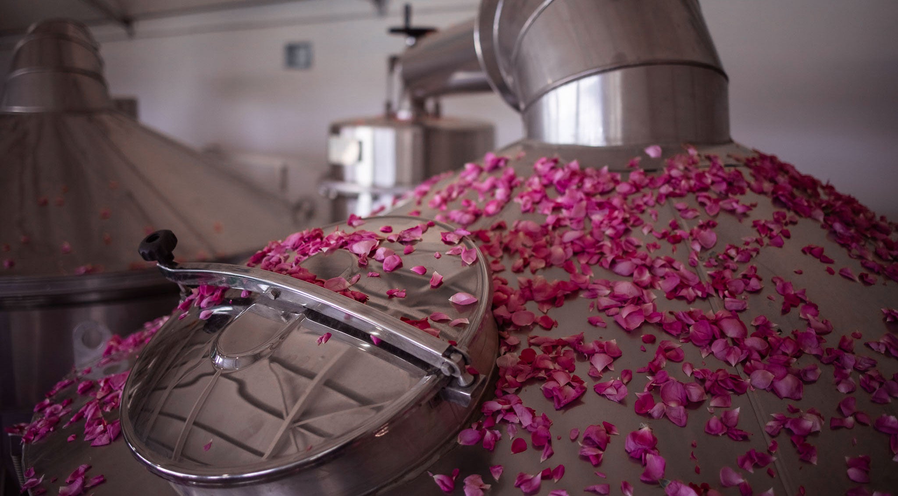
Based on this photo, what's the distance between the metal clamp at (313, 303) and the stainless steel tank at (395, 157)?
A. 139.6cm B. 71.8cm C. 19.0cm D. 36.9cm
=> A.
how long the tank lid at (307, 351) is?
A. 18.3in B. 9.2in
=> A.
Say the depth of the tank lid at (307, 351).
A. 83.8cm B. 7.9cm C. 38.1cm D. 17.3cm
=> A.
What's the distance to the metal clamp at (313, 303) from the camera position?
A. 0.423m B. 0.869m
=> B.
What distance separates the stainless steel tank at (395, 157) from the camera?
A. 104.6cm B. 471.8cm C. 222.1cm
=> C.
